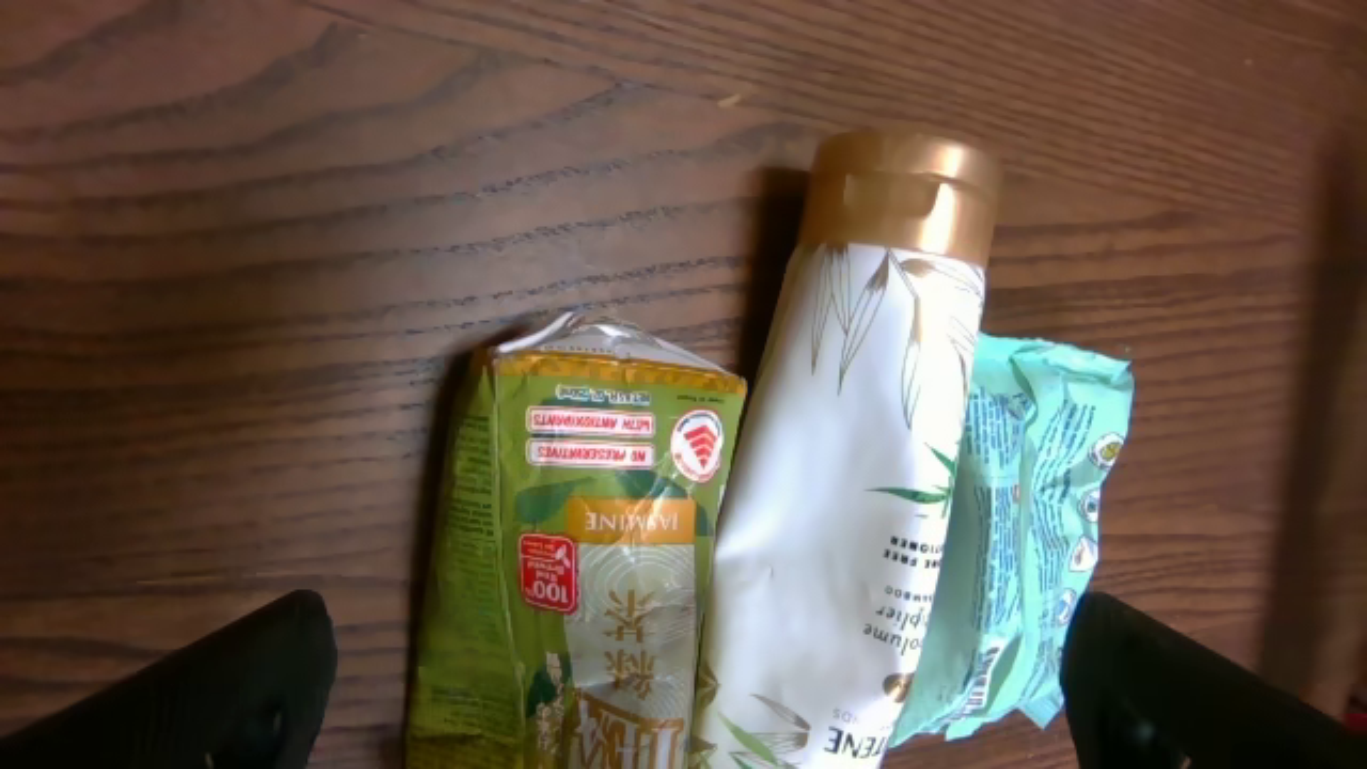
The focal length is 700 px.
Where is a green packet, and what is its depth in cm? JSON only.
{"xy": [594, 409], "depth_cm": 13.3}
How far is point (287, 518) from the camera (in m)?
0.150
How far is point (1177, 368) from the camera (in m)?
0.281
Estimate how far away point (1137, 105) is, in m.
0.264
